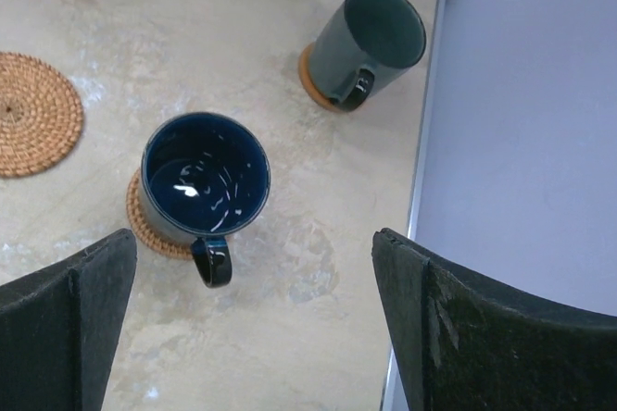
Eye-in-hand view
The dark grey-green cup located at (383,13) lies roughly 33 cm from the fingertips.
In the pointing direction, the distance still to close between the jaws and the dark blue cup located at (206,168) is 15 cm.
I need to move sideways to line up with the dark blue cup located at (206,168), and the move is 4 cm to the left.
